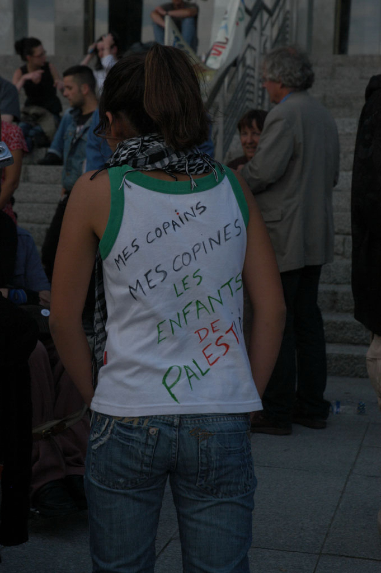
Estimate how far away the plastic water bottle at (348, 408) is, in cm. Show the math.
Opposite edges: (331, 407), (365, 408)
Physical size: about 20.9 cm
Size in the image = sqrt((365 - 331)^2 + (408 - 407)^2) = 34 px
Focal length: about 790 px
Distance from the camera = focal length * physical size / size in the image = 790 * 20.9 / 34 = 485.6 cm
